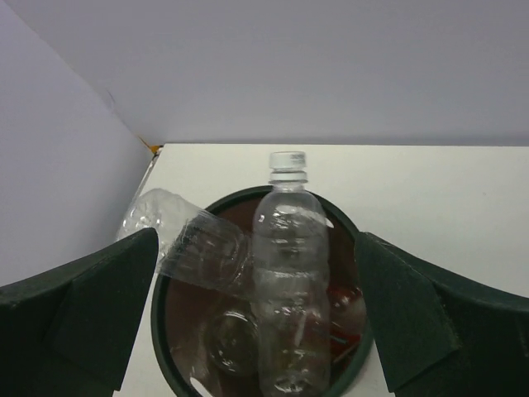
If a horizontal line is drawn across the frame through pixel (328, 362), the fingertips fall above it.
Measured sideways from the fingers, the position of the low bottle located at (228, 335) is 1.2 in to the left.
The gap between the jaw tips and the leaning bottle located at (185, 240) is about 4.7 in.
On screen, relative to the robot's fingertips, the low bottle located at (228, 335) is lower.
